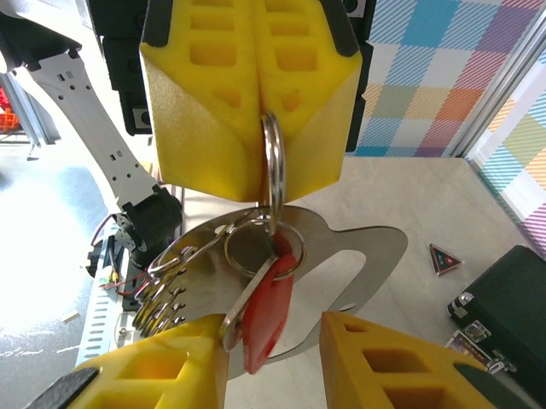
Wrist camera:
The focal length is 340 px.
### Next, the distance between the key seen at [240, 316] and point [465, 95].
903 millimetres

### Could you estimate how far the key seen at [240, 316] is from the camera?
87 millimetres

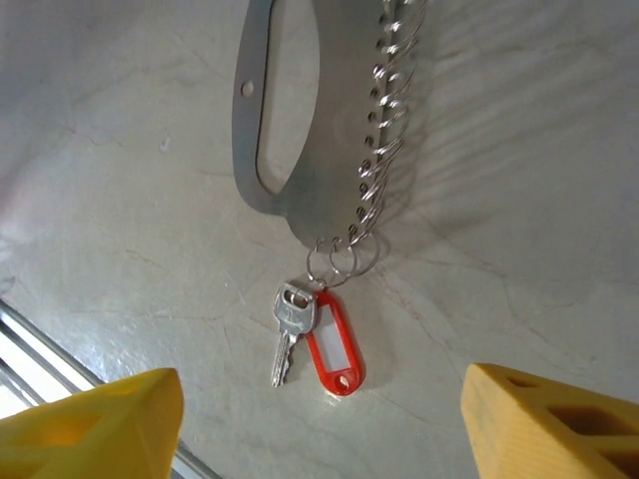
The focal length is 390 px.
### Next, the distance between point [571, 63] and point [484, 185].
50 millimetres

### Could you estimate how far point [123, 183] is from the camera?
245 millimetres

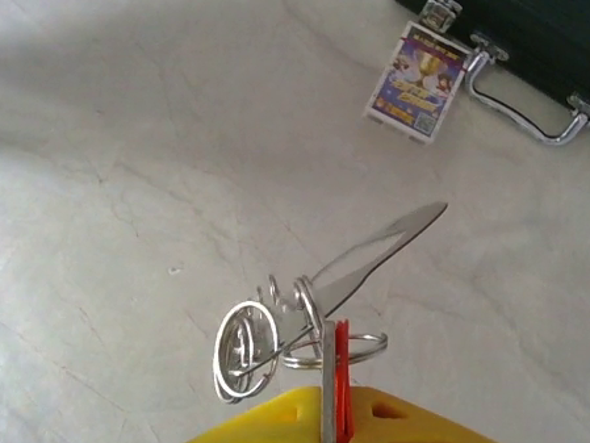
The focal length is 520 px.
### Next, the distance between the key seen at [330, 401] and point [121, 8].
430 millimetres

### Could you estimate how far the key seen at [330, 401] is from the camera?
75 millimetres

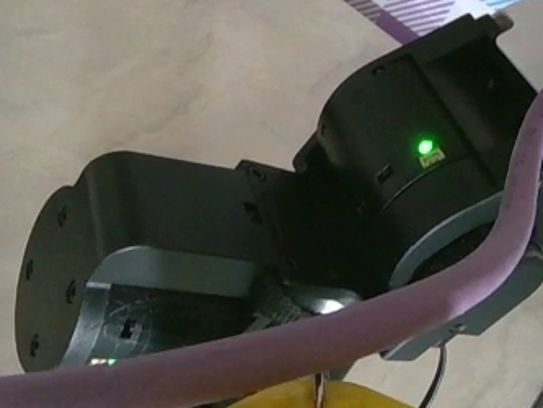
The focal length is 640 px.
### Next, the distance between point [323, 359] and point [341, 62].
674 millimetres

### Could you estimate how far point [271, 239] is from the camera?
196 millimetres

